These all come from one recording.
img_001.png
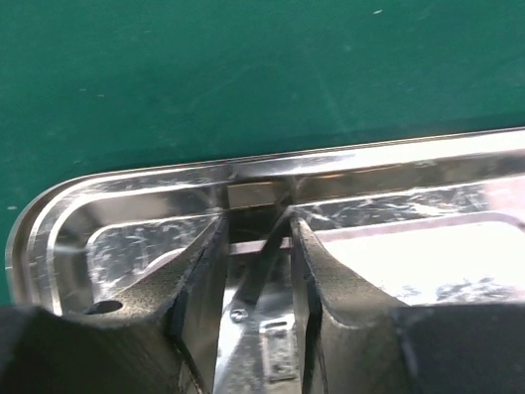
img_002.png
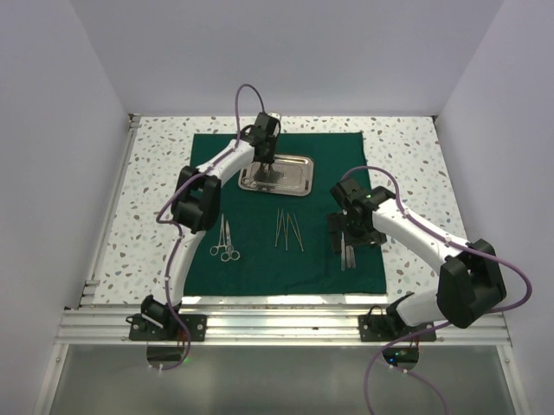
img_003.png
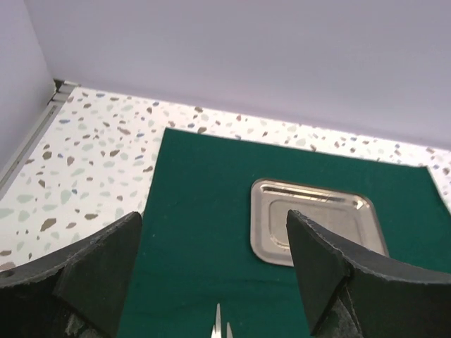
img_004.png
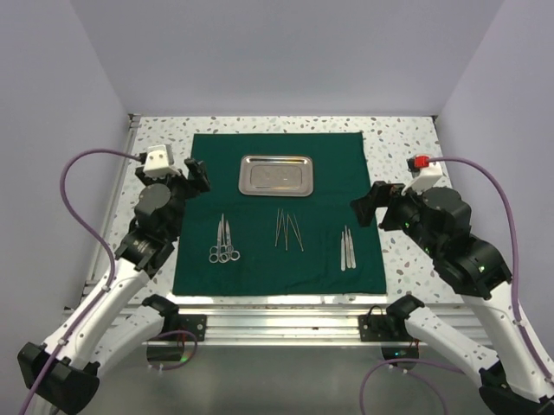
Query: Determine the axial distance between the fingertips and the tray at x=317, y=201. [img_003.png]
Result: Roughly 226 mm.
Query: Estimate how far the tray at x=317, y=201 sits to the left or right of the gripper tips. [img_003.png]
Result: 177 mm to the right to line up with the tray at x=317, y=201.
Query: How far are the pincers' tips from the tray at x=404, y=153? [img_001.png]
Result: About 62 mm.
